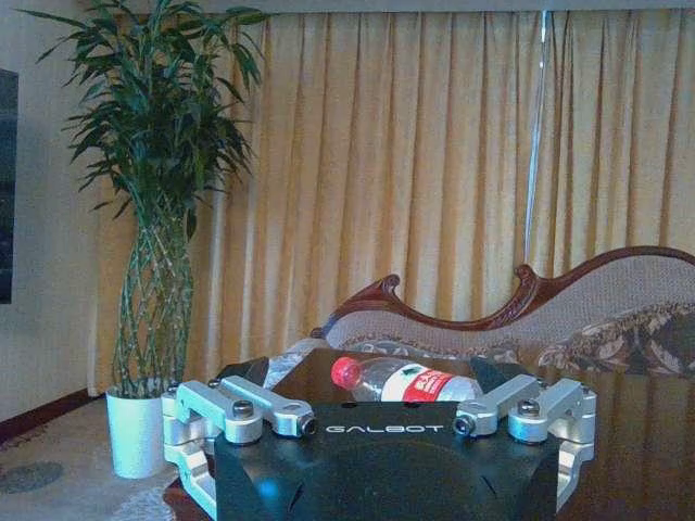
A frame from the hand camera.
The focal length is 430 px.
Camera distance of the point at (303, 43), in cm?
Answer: ~243.3 cm
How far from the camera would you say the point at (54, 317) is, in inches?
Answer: ~90.2 in
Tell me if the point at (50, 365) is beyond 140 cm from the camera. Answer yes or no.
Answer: yes
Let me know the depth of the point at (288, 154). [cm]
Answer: ~244.8 cm
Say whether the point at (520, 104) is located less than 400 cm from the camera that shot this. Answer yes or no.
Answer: yes
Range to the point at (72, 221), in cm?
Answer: ~237.2 cm
